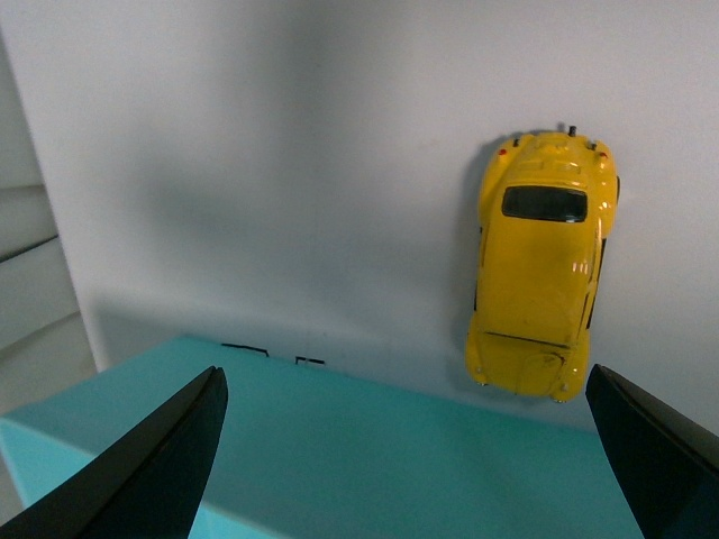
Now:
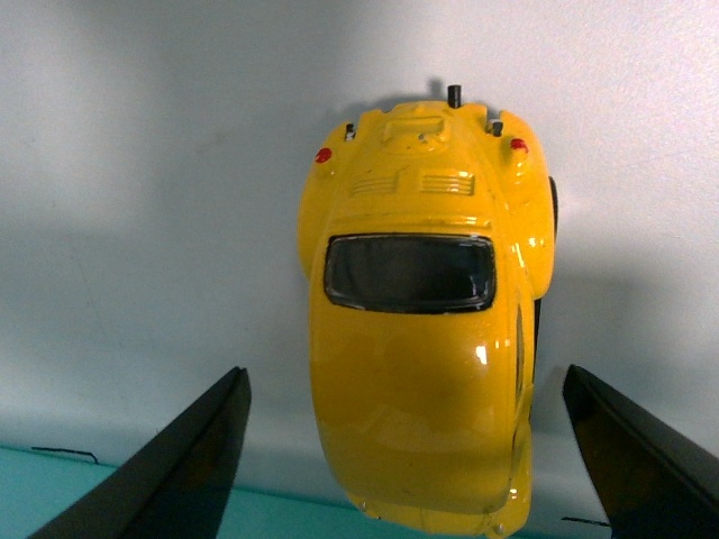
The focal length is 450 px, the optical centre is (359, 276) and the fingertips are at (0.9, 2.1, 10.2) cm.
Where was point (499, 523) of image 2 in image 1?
[565, 383]
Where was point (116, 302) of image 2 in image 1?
[331, 237]
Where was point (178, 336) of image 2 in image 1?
[365, 263]
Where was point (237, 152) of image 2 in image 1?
[442, 151]
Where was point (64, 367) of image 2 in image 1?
[275, 281]
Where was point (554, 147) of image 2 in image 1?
[620, 163]
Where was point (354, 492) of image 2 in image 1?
[484, 339]
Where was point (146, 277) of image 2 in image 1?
[358, 222]
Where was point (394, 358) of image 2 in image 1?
[534, 240]
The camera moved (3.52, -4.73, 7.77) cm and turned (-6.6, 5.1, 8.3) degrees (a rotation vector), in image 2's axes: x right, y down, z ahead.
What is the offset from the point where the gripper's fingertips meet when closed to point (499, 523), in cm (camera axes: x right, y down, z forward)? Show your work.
In image 1: (565, 383)
Lens distortion: small
With the camera's turn undone = (565, 383) rotated by (6.6, -5.1, -8.3) degrees = (524, 301)
Disparity in y = 301 - 523 = -222 px
Pixels from centre = 301 - 276 = 25 px
Depth = (focal length * move down - pixels from centre * move ahead) / disparity = (450 * (-4.73) - 25 * 7.77) / (-222) = (-2128.5 - 194.25) / (-222) = -2322.75 / (-222) = 10.5 cm
Right of the camera = (x - centre x) * depth / focal length = (499 - 359) * 10.5 / 450 = 3.3 cm
Down from the camera = (y - centre y) * depth / focal length = (523 - 276) * 10.5 / 450 = 5.8 cm
From the fingertips = (right, down, depth) - fingertips = (3.3, 5.8, 10.5) - (0.9, 2.1, 10.2) = (2.4, 3.7, 0.3) cm
Between the fingers? no
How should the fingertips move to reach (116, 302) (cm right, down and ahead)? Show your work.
In image 1: (331, 237)
Lens distortion: small
With the camera's turn undone = (331, 237) rotated by (6.6, -5.1, -8.3) degrees = (280, 191)
Disparity in x = 280 - 116 = 164 px
Pixels from centre = 280 - 359 = -79 px
Depth = (focal length * move right - pixels from centre * move ahead) / disparity = (450 * 3.52 - (-79) * 7.77) / 164 = (1584 - (-613.83)) / 164 = 2197.83 / 164 = 13.4 cm
Right of the camera = (x - centre x) * depth / focal length = (116 - 359) * 13.4 / 450 = -7.2 cm
Down from the camera = (y - centre y) * depth / focal length = (302 - 276) * 13.4 / 450 = 0.8 cm
From the fingertips = (right, down, depth) - fingertips = (-7.2, 0.8, 13.4) - (0.9, 2.1, 10.2) = (-8.1, -1.3, 3.2) cm
Between the fingers? no
